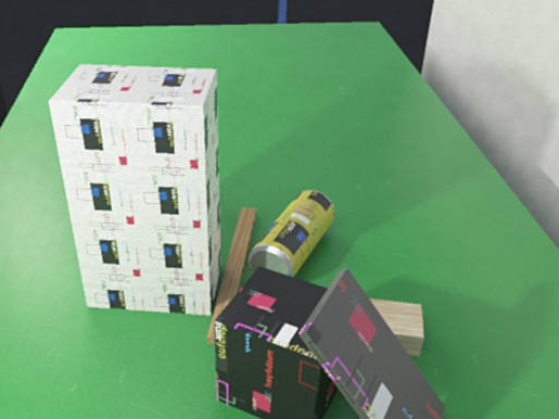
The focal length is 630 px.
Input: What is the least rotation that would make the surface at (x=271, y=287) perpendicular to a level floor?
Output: roughly 90°
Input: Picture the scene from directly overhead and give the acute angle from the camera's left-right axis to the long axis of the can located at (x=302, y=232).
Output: roughly 66°
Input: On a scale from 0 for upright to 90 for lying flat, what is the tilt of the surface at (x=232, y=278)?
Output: roughly 89°
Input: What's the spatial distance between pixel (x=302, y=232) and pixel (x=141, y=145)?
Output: roughly 22.5 centimeters
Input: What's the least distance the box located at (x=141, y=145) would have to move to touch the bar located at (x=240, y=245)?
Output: roughly 0.5 centimeters
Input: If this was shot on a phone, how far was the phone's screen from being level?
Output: roughly 57°
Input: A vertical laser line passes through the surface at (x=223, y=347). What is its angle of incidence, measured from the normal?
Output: roughly 90°
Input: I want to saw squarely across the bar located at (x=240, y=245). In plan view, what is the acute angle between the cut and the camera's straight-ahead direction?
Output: roughly 85°
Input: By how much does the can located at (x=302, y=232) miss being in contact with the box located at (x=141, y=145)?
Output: roughly 3.4 centimeters
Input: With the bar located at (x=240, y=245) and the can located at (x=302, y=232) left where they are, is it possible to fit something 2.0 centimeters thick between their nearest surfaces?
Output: no
